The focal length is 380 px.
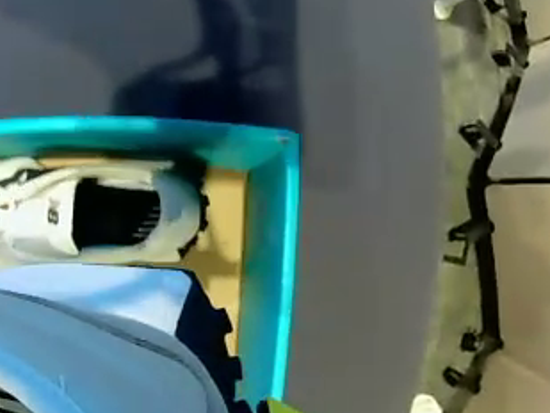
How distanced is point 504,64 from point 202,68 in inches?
64.05

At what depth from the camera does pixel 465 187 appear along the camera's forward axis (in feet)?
4.429

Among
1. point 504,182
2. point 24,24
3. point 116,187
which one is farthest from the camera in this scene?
point 504,182

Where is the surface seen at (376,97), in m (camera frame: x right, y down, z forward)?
(0.117, -0.127, 0.410)

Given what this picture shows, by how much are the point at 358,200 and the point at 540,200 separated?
962 millimetres

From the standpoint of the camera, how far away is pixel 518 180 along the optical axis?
3.565 ft

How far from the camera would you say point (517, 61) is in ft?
4.489

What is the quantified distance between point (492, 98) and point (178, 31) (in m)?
1.517

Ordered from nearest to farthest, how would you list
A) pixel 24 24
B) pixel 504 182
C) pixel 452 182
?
pixel 24 24 < pixel 504 182 < pixel 452 182

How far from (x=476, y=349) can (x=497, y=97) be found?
1.090 meters

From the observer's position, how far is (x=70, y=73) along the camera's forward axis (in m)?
0.330

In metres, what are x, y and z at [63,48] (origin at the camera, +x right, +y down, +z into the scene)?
(-0.215, -0.175, 0.327)

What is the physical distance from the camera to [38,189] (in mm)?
237

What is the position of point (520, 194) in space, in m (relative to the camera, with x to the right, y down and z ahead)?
(0.827, -0.066, 1.073)

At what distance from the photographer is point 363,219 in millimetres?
404

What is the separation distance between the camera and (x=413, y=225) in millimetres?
421

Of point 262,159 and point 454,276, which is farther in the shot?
point 454,276

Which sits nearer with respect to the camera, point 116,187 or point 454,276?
point 116,187

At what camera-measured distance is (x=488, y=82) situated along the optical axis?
1407mm

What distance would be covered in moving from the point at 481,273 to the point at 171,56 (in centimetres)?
144.8

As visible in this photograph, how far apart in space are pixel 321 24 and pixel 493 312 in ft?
4.606

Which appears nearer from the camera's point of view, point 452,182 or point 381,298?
point 381,298

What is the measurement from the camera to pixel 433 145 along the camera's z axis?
1.408 ft
